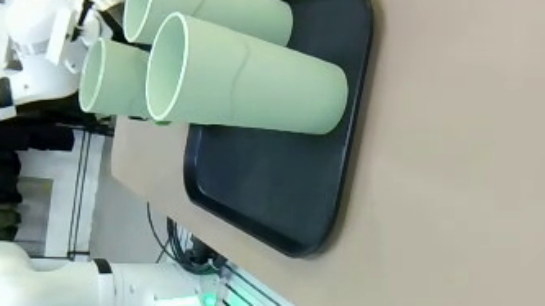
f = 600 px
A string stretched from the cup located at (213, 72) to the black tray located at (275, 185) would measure 194 millimeters.
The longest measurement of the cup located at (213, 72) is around 172 millimeters.
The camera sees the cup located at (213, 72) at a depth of 432 millimeters.
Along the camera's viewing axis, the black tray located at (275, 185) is 605 millimeters out.
